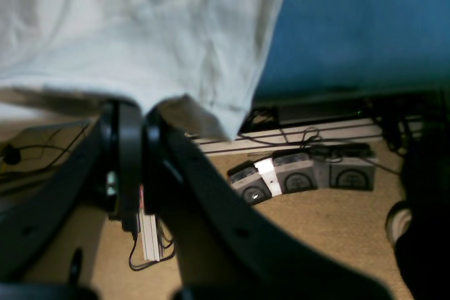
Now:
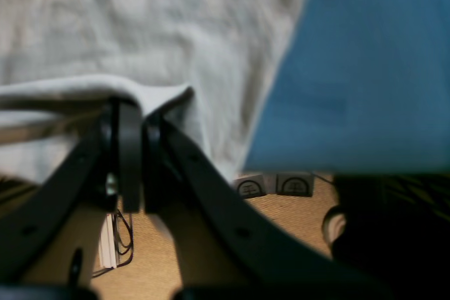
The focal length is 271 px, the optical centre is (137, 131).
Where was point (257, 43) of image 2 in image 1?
out of view
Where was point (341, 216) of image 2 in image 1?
[406, 212]
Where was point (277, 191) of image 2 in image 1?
[330, 184]
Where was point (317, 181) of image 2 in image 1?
[379, 173]
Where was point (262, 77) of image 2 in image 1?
[272, 6]
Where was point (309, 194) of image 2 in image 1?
[369, 188]
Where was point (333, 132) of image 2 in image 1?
[344, 50]
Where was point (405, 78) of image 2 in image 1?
out of view
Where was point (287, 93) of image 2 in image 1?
[297, 19]
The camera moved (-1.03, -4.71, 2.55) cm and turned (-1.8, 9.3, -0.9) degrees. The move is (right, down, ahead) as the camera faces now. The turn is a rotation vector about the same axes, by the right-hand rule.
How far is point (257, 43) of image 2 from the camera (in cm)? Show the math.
Same point in image 1: out of view, so can't triangulate
Depth by eye ≈ 13.3 cm
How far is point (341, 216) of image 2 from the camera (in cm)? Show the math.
Same point in image 1: (406, 212)
Lens distortion: too large to triangulate
Depth by eye ≈ 77.1 cm
